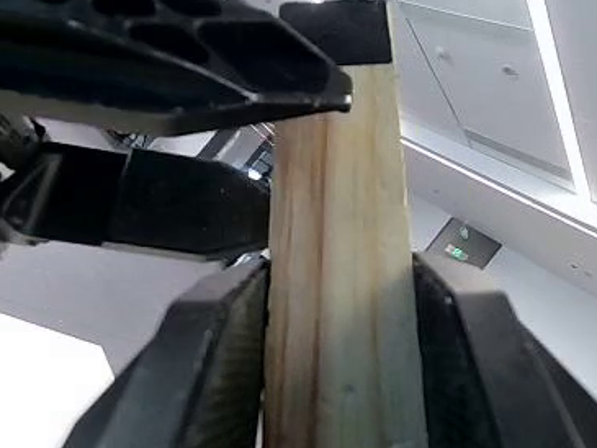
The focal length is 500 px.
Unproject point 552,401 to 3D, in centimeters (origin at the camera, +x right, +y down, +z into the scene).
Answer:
(3.1, 2.2, 5.8)

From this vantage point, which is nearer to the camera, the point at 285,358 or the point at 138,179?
the point at 285,358

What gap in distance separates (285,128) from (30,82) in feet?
0.15

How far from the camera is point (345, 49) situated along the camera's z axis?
11.6 cm

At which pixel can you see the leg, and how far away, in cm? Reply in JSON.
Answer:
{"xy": [329, 370], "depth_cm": 8.6}

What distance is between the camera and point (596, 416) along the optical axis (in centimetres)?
5.7

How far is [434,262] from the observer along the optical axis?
88mm

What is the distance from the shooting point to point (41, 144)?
14.9 centimetres

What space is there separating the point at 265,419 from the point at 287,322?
0.02m

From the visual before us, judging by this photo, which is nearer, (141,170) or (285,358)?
(285,358)

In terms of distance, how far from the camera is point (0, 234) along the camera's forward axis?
0.460ft

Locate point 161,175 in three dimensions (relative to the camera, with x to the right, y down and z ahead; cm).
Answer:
(-4.1, -1.5, 15.5)

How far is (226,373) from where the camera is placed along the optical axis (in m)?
0.07

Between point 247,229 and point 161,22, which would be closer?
point 161,22

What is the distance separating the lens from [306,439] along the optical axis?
0.272 feet

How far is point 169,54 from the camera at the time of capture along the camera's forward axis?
0.247 ft

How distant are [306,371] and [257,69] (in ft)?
0.17

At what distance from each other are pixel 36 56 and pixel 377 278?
0.06m
